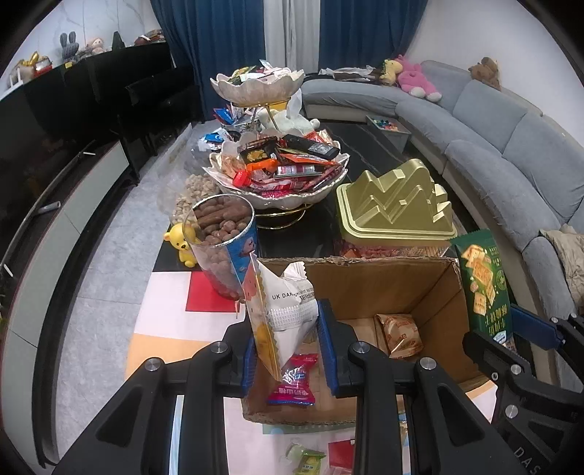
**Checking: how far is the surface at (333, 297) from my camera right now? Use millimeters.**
269 mm

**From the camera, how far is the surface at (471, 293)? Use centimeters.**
10.2 cm

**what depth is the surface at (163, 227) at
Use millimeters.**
1063 mm

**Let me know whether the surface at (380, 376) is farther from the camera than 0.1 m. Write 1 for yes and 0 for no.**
0

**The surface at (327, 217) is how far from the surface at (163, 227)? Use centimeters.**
95.7 cm

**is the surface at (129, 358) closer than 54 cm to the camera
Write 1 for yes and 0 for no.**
1

